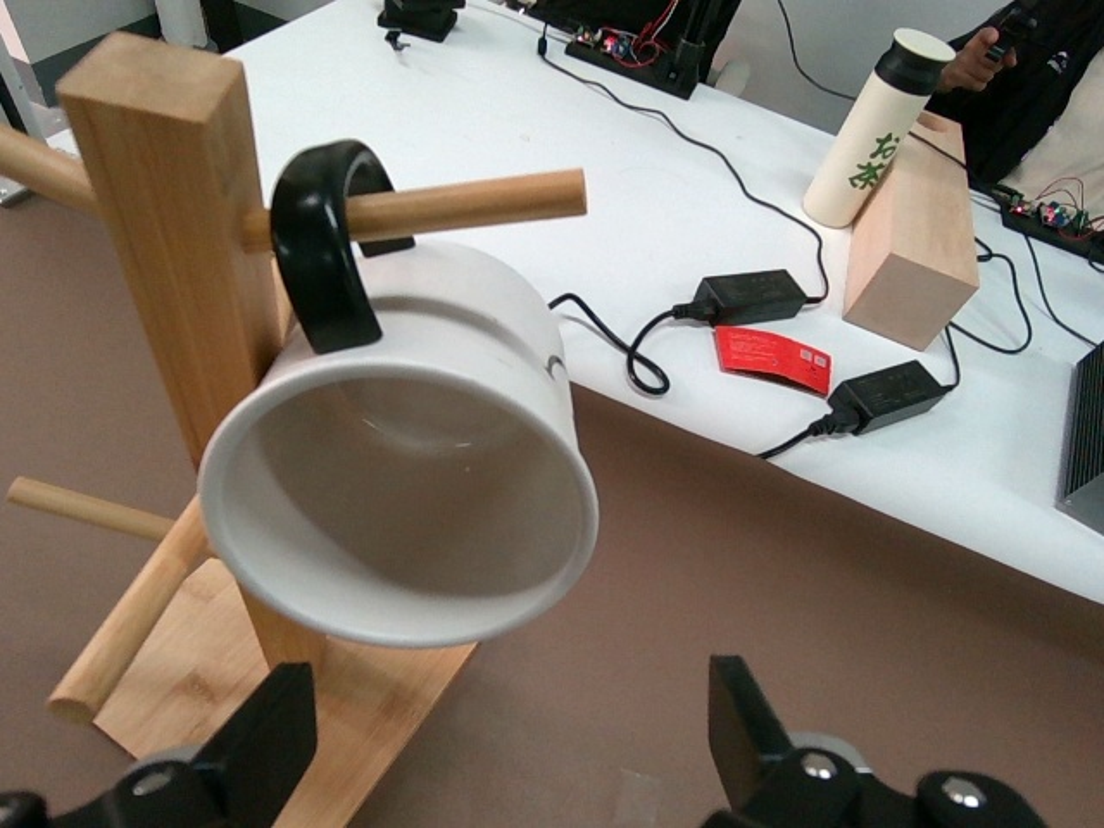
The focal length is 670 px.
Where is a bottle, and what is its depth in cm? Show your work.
Location: (871, 128)
Edge pixels: (850, 114), (900, 144)
Span in the image = sqrt((900 - 850)^2 + (144 - 114)^2) = 58 px
True span: about 6.7 cm
Distance = focal length * true span / span in the image = 670 * 6.7 / 58 = 77.4 cm
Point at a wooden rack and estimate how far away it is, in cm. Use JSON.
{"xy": [171, 259], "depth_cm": 14.7}
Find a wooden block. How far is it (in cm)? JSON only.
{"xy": [908, 249], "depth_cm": 66.7}
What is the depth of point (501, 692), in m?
0.398
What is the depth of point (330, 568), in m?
0.196
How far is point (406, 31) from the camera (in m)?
0.910
